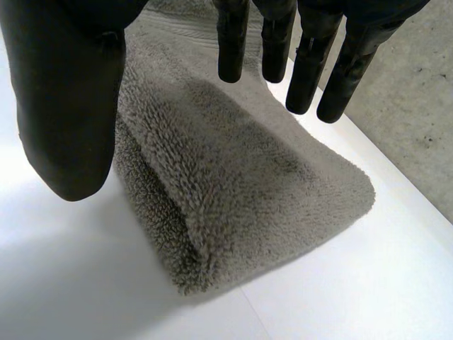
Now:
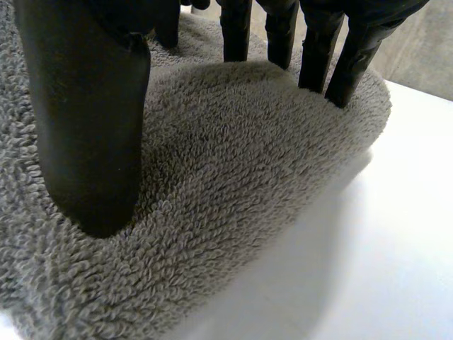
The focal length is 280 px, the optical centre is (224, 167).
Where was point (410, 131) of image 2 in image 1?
[316, 134]
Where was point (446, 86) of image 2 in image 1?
[361, 118]
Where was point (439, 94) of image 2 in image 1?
[355, 122]
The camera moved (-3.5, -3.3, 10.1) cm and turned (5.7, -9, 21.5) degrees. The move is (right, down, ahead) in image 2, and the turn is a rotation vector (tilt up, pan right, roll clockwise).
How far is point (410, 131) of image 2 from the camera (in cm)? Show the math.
Same point in image 1: (316, 134)
Lens distortion: small
With the camera's turn undone = (316, 134) rotated by (-5.7, 9, -21.5) degrees = (350, 119)
Parallax in x = 350 - 410 = -60 px
Pixels from centre = 350 - 224 = 126 px
Depth = (focal length × move right - pixels from centre × move ahead) / parallax = (280 × (-3.5) - 126 × 10.1) / (-60) = (-980 - 1272.6) / (-60) = -2252.6 / (-60) = 37.5 cm
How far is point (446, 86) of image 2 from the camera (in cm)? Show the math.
Same point in image 1: (361, 118)
Lens distortion: small
With the camera's turn undone = (361, 118) rotated by (-5.7, 9, -21.5) degrees = (390, 85)
Parallax in x = 390 - 446 = -56 px
Pixels from centre = 390 - 224 = 166 px
Depth = (focal length × move right - pixels from centre × move ahead) / parallax = (280 × (-3.5) - 166 × 10.1) / (-56) = (-980 - 1676.6) / (-56) = -2656.6 / (-56) = 47.4 cm
